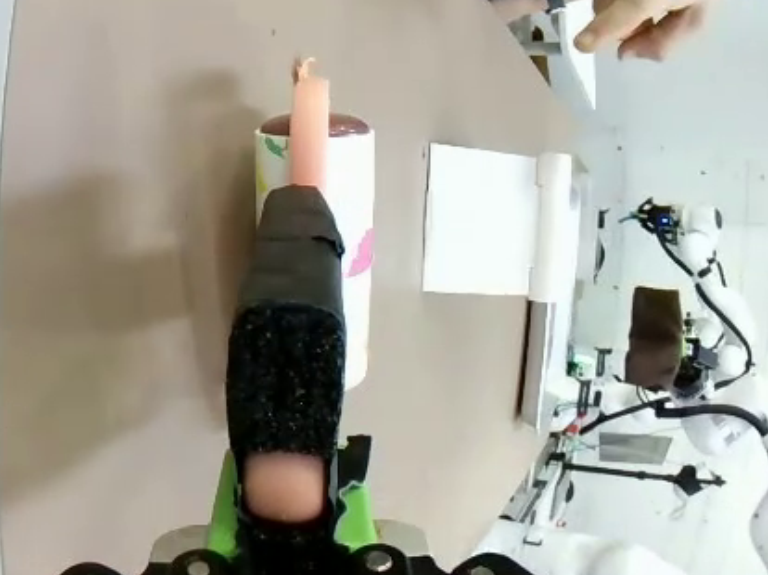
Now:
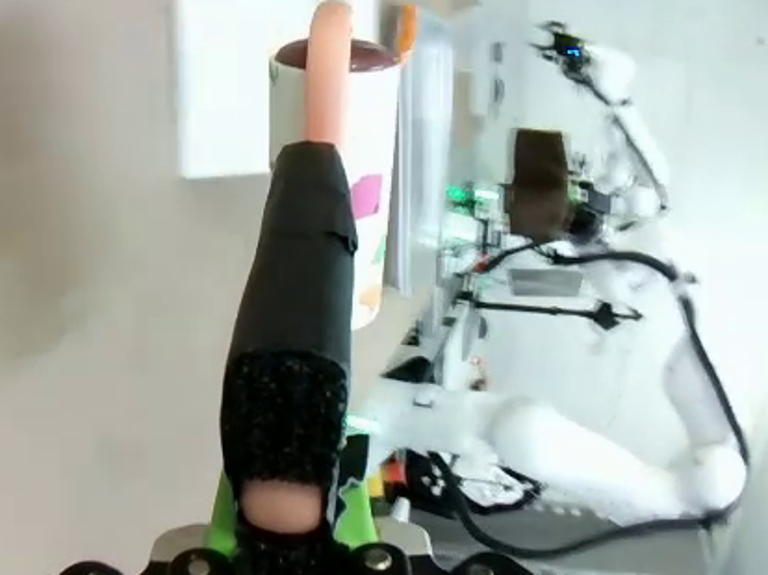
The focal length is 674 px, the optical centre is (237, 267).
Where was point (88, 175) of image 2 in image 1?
[378, 275]
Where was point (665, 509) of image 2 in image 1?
out of view
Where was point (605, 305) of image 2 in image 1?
[691, 469]
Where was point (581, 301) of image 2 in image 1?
[667, 467]
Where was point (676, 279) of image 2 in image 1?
out of view
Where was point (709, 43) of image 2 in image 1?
out of view
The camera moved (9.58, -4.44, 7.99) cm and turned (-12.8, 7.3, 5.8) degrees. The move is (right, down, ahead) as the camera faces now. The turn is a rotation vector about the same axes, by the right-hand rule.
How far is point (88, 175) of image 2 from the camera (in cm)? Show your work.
In image 1: (378, 275)
Lens distortion: small
With the camera's turn undone = (378, 275) rotated by (12.8, -7.3, -5.8) degrees = (285, 113)
Shift in x = 285 − 88 = 197 px
Pixels from centre = 285 − 237 = 48 px
Depth = (focal length × move right − pixels from centre × move ahead) / shift = (674 × 9.58 − 48 × 7.99) / 197 = (6456.92 − 383.52) / 197 = 6073.4 / 197 = 30.8 cm
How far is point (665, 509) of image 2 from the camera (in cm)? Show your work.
In image 1: out of view, so can't triangulate
Estimated depth ≈ 86.7 cm
